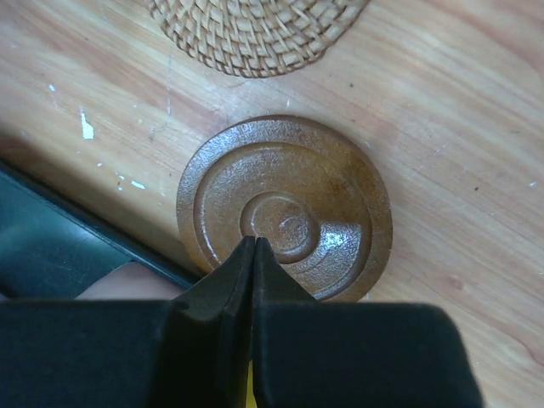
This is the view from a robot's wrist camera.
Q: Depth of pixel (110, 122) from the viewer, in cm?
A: Close to 17.9cm.
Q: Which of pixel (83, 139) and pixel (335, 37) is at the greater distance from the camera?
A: It would be pixel (83, 139).
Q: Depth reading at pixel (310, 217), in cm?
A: Pixel (310, 217) sits about 16.0cm away.
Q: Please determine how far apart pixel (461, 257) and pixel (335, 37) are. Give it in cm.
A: Roughly 11.5cm in a straight line.
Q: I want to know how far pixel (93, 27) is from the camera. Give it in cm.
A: Around 16.1cm.
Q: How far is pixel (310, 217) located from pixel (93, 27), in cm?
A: approx 14.2cm
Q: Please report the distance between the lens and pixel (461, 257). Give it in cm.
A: 15.6cm.
